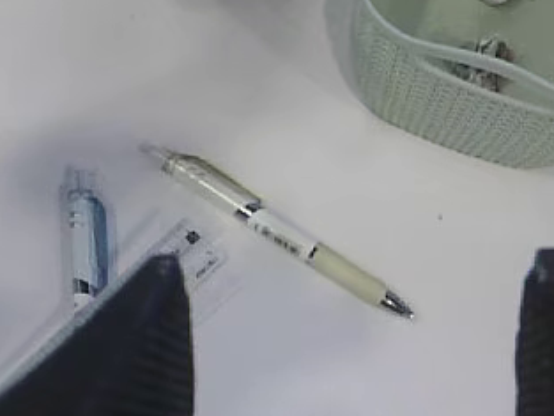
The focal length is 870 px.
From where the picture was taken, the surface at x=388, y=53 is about 15 in away.
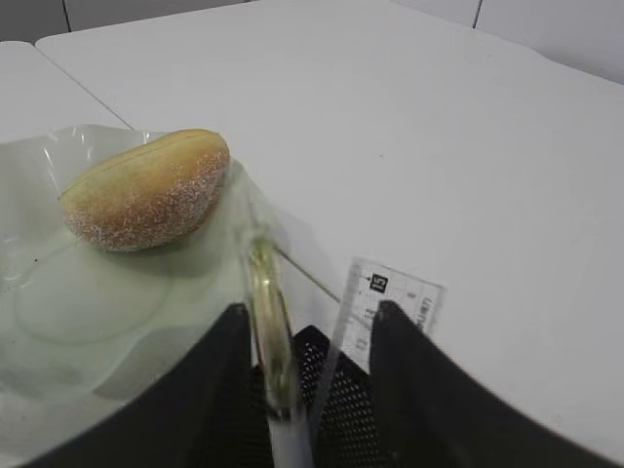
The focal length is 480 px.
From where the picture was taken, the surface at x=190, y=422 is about 3 in away.
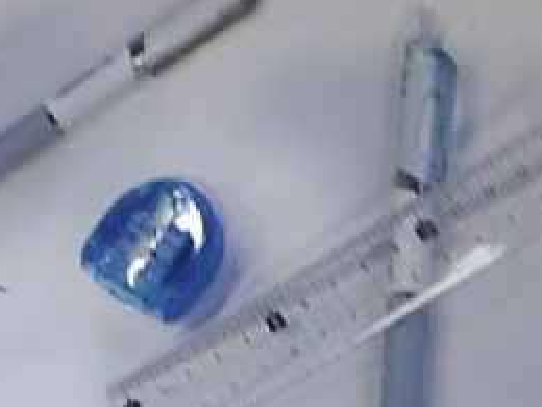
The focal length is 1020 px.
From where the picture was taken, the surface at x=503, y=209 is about 12 in away.
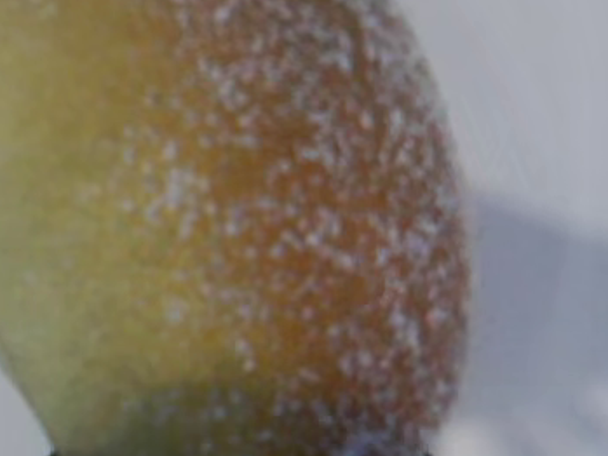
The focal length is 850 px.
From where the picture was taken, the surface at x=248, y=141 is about 3 in away.
